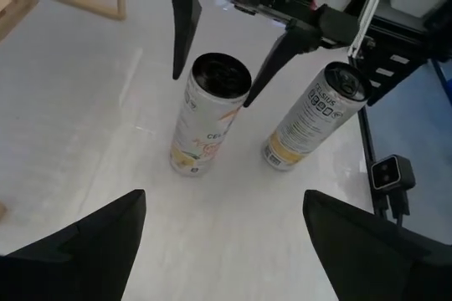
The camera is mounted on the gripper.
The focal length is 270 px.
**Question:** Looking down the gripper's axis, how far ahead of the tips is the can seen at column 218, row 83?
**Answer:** around 0.145 metres

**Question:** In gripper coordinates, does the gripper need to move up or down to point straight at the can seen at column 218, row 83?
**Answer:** up

